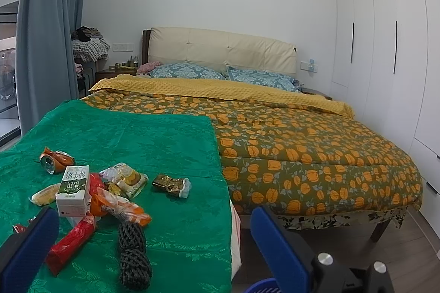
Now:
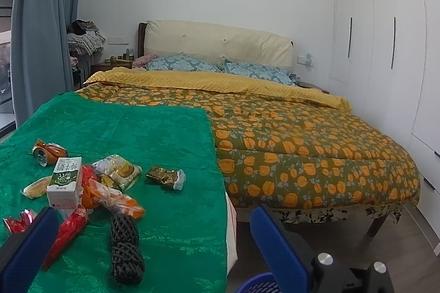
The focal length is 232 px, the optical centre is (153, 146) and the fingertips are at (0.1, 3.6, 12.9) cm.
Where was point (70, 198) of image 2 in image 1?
[79, 206]
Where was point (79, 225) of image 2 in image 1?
[87, 233]
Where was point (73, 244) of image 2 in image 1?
[82, 251]
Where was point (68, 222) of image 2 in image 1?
[77, 229]
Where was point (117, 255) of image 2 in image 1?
[125, 262]
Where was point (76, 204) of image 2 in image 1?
[84, 212]
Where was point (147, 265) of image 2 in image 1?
[154, 271]
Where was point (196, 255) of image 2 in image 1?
[201, 262]
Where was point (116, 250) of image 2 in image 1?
[124, 257]
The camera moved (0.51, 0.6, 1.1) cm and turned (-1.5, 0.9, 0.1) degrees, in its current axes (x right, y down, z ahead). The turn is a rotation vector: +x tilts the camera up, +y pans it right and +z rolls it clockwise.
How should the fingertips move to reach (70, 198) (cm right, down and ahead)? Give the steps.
In image 1: (79, 206)
Lens distortion: small
Corrected for the turn = (79, 206) rotated by (1.5, -0.9, -0.1) degrees = (76, 200)
Shift in x = 76 − 70 = 6 px, too small to triangulate
Estimated depth ≈ 34.0 cm
Right of the camera ≈ -13.0 cm
Down from the camera ≈ 8.2 cm
Offset = (right, down, depth) − fingertips = (-13.0, 8.2, 34.0) − (0.1, 3.6, 12.9) = (-13.1, 4.6, 21.1) cm
Between the fingers? no
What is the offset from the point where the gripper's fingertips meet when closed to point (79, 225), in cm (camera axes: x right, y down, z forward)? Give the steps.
In image 1: (87, 233)
Lens distortion: too large to triangulate
Estimated depth ≈ 33.3 cm
Right of the camera ≈ -11.7 cm
Down from the camera ≈ 12.5 cm
Offset = (right, down, depth) − fingertips = (-11.7, 12.5, 33.3) − (0.1, 3.6, 12.9) = (-11.8, 8.9, 20.4) cm
Between the fingers? no
